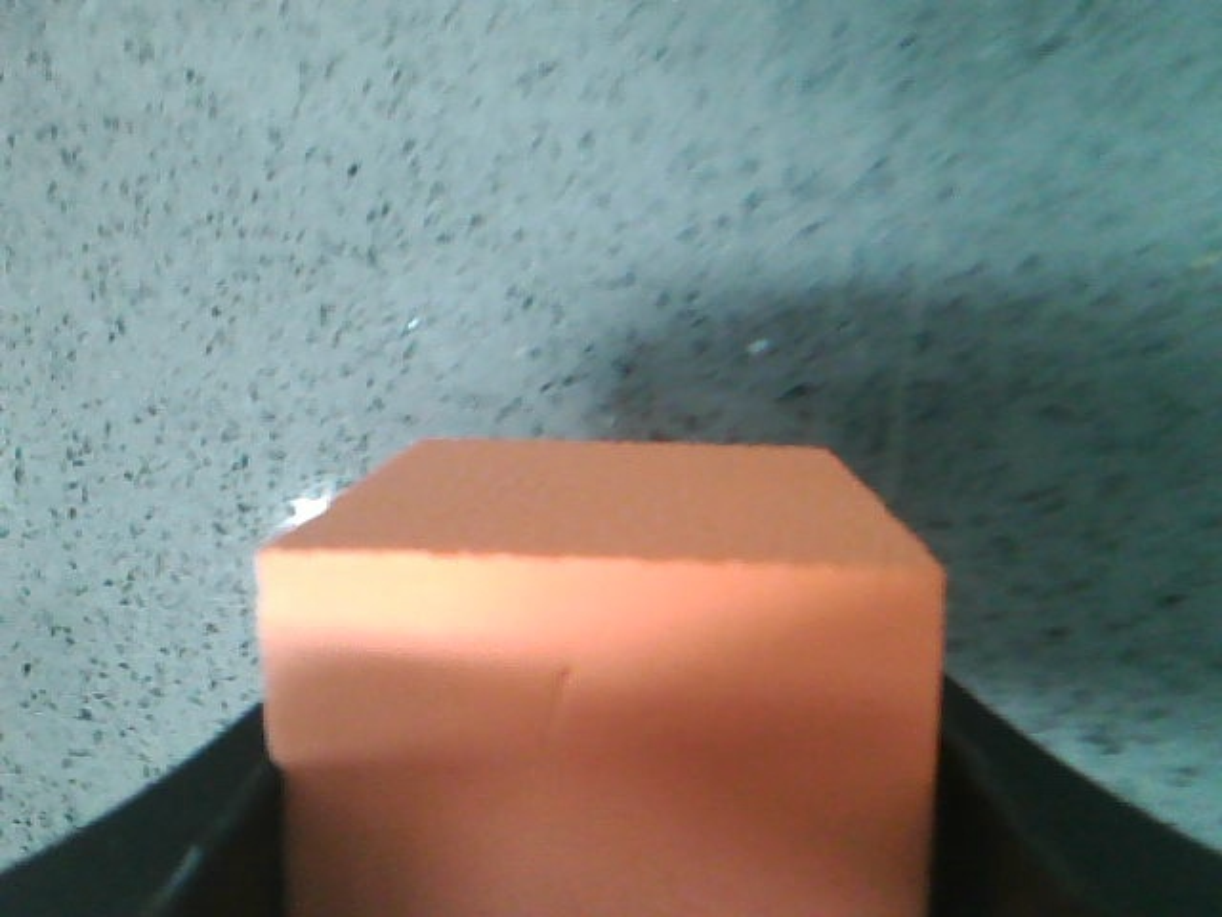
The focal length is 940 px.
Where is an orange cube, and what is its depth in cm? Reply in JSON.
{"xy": [592, 679], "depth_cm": 8.0}
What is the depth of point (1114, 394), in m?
0.163
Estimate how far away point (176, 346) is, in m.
0.193
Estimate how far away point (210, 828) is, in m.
0.071
